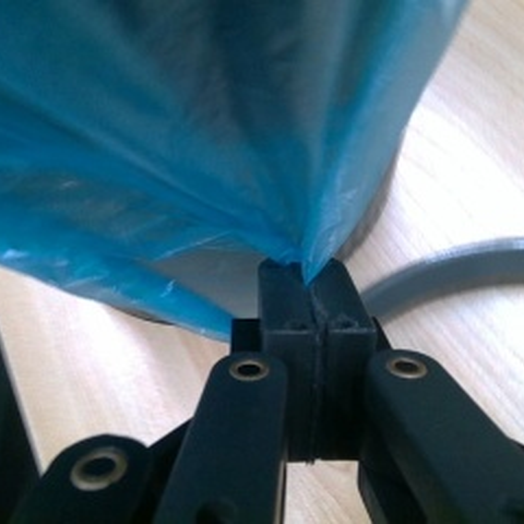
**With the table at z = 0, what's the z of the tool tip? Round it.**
The drop is 10 centimeters.

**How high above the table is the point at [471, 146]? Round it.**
It's 0 centimeters up.

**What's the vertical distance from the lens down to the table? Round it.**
It's 21 centimeters up.

